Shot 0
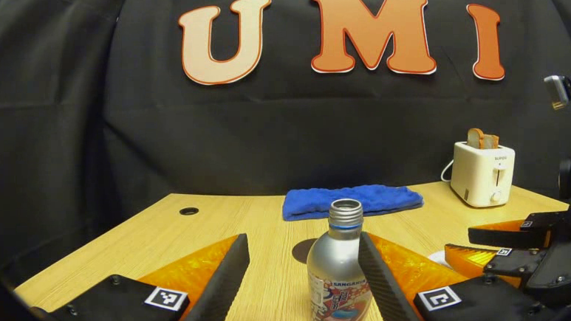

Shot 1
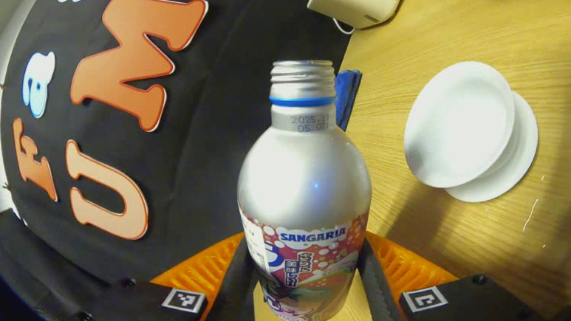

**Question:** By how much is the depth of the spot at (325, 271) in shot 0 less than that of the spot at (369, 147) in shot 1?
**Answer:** 123 mm

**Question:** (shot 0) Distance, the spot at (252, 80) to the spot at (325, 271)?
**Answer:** 559 mm

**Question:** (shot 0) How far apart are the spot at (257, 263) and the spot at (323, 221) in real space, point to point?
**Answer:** 201 mm

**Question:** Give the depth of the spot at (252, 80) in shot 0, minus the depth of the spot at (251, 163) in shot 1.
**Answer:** 498 mm

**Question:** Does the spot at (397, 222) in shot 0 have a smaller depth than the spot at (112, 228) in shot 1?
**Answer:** yes

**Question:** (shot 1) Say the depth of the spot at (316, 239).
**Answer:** 87 mm

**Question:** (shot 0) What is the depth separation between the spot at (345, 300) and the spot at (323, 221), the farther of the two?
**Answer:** 340 mm

